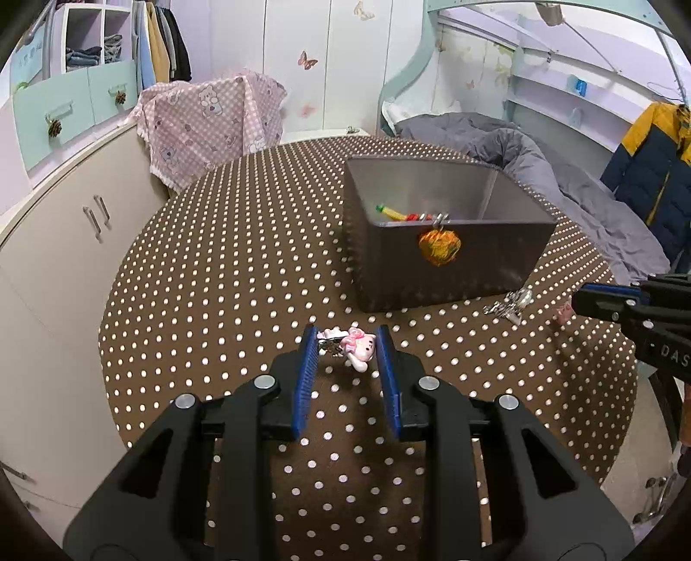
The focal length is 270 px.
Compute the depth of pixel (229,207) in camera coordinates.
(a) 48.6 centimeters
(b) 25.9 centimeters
b
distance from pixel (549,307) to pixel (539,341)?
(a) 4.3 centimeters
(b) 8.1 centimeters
a
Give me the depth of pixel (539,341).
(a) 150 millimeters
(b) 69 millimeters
a
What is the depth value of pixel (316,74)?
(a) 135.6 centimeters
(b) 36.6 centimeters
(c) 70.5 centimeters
a
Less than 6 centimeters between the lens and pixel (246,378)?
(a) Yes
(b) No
b
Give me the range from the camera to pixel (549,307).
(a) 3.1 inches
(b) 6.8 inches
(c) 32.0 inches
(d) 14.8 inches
b
